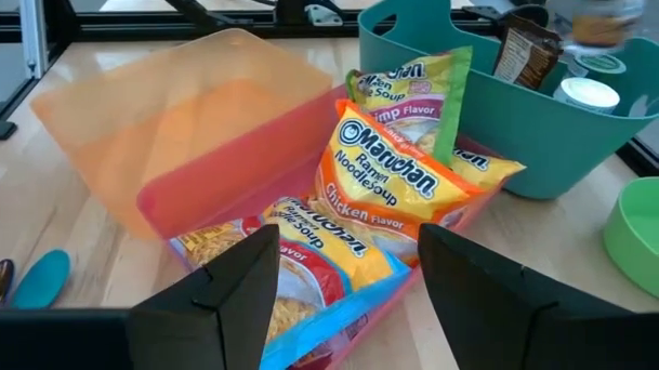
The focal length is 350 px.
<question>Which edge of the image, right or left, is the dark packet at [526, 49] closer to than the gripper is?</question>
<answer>right</answer>
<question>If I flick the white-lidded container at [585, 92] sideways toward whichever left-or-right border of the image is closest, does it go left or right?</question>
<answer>right</answer>
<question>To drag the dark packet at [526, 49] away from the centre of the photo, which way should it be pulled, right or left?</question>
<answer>right</answer>
